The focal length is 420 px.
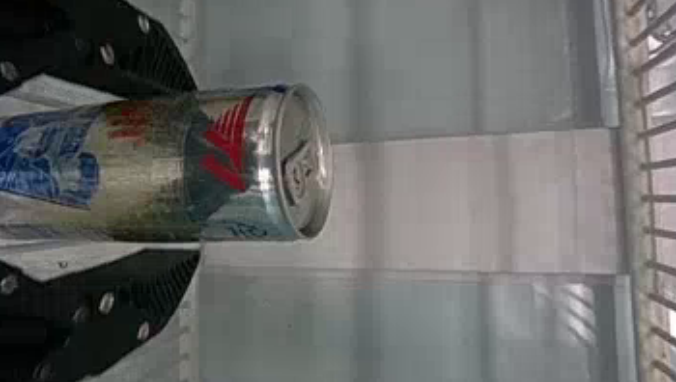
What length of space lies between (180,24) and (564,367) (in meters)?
0.347

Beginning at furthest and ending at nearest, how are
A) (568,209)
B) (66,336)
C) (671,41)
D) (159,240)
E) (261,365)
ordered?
(261,365) → (568,209) → (671,41) → (159,240) → (66,336)

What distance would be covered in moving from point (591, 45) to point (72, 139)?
0.931 feet

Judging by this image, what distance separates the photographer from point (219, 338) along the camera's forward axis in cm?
31.9

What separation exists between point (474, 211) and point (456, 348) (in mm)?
93

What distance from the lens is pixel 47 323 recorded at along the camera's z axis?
0.107m

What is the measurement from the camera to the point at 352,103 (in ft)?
0.974

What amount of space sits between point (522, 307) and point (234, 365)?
20.8cm

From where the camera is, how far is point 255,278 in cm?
31.3

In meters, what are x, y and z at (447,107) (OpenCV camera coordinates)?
(0.073, -0.057, 0.280)

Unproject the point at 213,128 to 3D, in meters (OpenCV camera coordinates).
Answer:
(-0.038, -0.019, 0.127)

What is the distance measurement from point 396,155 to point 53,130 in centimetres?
18.5

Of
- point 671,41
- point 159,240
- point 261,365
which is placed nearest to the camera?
point 159,240

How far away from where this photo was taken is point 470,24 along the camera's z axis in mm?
276

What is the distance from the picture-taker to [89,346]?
0.385 ft

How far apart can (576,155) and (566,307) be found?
0.095 meters

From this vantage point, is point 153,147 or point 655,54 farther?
point 655,54

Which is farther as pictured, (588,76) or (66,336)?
(588,76)

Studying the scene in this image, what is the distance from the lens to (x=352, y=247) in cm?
27.8

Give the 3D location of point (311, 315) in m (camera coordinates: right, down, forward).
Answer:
(-0.019, 0.089, 0.303)

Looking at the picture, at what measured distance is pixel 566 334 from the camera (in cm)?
25.9

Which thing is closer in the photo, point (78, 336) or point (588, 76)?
point (78, 336)

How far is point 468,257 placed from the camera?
0.841ft
